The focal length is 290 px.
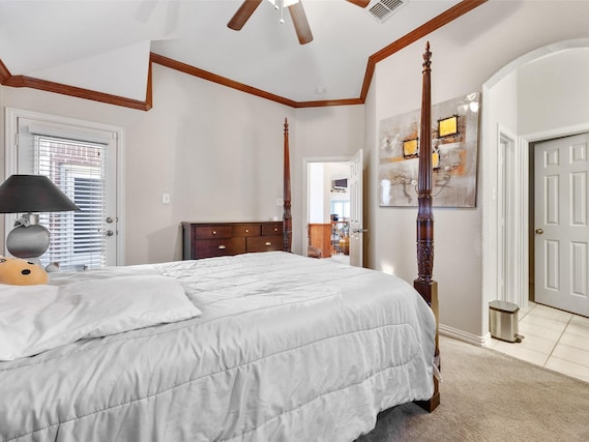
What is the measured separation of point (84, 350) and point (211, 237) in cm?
254

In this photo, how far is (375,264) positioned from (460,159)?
154 cm

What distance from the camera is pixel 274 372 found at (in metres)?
1.00

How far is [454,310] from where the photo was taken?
2.68m

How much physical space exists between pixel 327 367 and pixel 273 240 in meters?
2.72

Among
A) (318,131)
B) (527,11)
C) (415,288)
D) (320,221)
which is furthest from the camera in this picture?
(320,221)

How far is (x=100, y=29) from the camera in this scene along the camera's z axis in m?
2.36

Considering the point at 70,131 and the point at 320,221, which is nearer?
the point at 70,131

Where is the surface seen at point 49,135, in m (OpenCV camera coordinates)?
(-2.29, -0.80, 2.75)

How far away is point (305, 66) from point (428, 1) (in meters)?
1.49

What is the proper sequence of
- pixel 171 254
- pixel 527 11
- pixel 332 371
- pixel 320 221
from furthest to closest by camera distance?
pixel 320 221
pixel 171 254
pixel 527 11
pixel 332 371

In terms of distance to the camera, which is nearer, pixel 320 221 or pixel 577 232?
pixel 577 232

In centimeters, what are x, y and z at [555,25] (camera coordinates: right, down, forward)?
(185, -139, 203)

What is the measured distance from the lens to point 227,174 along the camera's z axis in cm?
390

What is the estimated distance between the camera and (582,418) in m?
1.59

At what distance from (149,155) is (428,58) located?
115 inches

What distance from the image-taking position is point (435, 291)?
5.45 feet

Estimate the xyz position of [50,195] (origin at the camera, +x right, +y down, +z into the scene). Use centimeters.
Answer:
(-144, -15, 173)

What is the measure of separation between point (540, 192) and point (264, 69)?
3.80 meters

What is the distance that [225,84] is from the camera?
3866 millimetres

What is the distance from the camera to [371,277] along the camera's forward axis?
157 cm

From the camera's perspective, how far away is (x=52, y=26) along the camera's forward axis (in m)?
2.12
